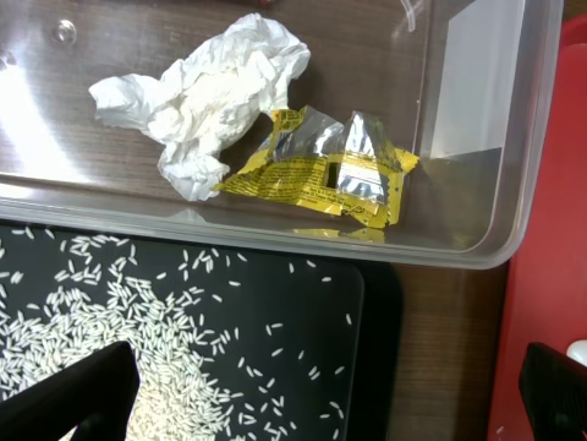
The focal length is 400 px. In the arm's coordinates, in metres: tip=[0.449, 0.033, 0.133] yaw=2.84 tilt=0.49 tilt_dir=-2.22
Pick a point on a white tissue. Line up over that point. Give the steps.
White tissue: at (193, 109)
Spot straight below the gripper: (288, 281)
Gap right in the picture ≈ -0.049 m
Gap up in the picture ≈ 0.089 m
Picture right, in the arm's axes = (cos(yaw), sin(yaw)) = (cos(2.84), sin(2.84)) = (-0.955, 0.297)
Picture up, in the arm's axes = (-sin(yaw), cos(yaw)) = (-0.297, -0.955)
Move = gap right × picture right + gap up × picture up = -0.049 × (-0.955, 0.297) + 0.089 × (-0.297, -0.955) = (0.020, -0.100) m
Target = tip + move = (0.449, 0.033) + (0.020, -0.100) = (0.469, -0.067) m
Distance to move = √(0.020² + (-0.100)²) = 0.102 m
Lined up before moving (within 0.02 m)? 0.102 ≥ 0.02, so no
